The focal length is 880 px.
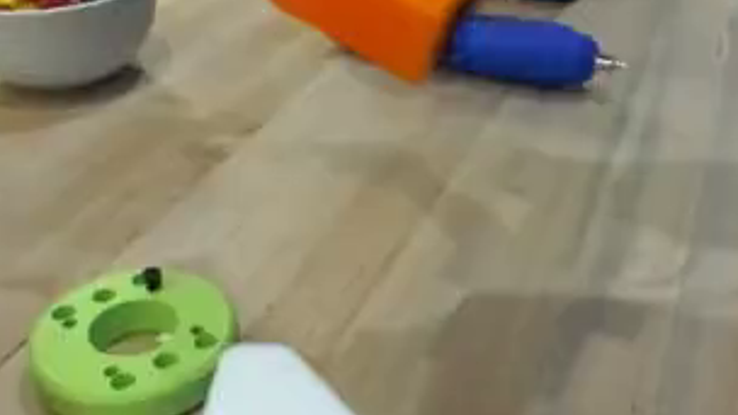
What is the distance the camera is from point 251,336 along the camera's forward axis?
0.42 metres

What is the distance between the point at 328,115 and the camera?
613mm

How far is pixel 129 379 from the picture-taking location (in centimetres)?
37.8

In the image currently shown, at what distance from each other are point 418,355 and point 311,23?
0.803 ft

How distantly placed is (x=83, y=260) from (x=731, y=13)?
594 millimetres

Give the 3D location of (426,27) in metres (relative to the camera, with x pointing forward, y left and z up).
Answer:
(0.181, -0.012, 0.036)

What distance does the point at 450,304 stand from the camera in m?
0.44

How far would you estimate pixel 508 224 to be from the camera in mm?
500

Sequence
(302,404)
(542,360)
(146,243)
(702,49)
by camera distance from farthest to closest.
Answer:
(702,49) → (146,243) → (542,360) → (302,404)

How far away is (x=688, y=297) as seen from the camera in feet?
1.45

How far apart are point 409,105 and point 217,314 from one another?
0.27 m

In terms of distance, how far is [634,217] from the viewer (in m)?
0.50

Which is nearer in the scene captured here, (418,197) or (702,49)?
(418,197)

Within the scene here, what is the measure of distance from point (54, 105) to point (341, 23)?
1.591 feet

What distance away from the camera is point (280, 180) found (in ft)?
1.77

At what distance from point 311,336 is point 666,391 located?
0.548ft

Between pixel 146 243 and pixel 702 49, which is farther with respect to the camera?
pixel 702 49

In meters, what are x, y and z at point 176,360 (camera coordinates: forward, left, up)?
(0.384, 0.082, -0.066)

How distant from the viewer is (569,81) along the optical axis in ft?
2.05

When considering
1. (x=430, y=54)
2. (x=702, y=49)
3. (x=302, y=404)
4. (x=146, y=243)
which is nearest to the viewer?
(x=302, y=404)

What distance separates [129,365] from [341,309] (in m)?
0.11

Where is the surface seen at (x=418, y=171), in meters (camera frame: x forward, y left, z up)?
(0.550, -0.032, 0.022)

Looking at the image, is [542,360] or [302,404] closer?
[302,404]
